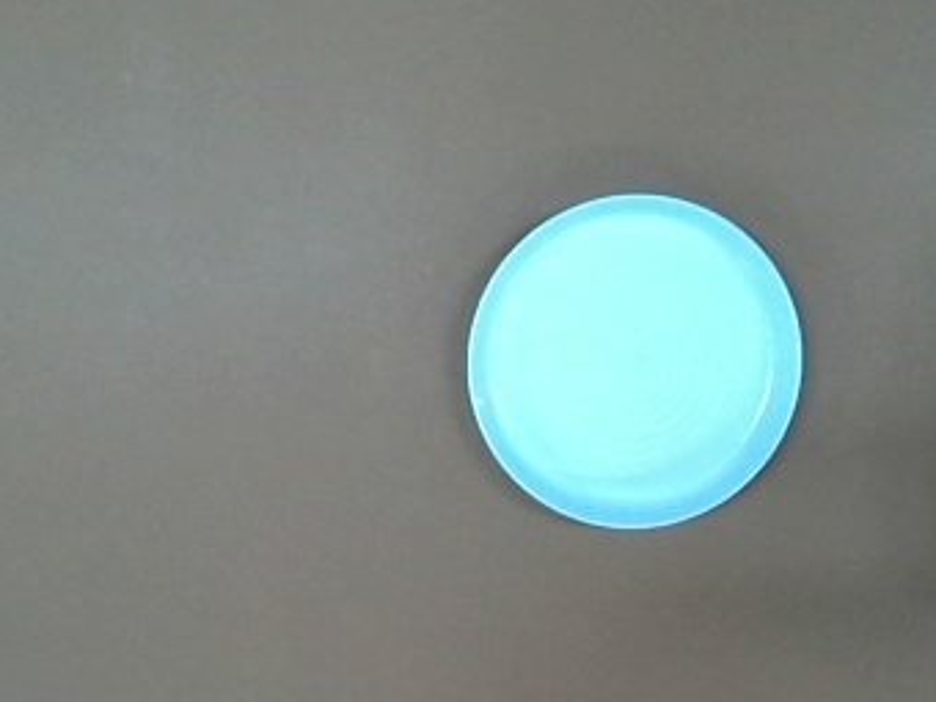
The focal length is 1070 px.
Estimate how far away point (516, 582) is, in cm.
64.3
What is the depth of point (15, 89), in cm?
60.9
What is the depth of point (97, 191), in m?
0.617
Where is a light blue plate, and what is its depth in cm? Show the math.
Position in the image: (634, 351)
Edge pixels: (469, 362), (802, 362)
Size in pixels = 802 - 469 = 333 px
Actual size ≈ 18.6 cm
Depth = focal length × actual size / size in pixels = 1070 × 18.6 / 333 = 59.8 cm
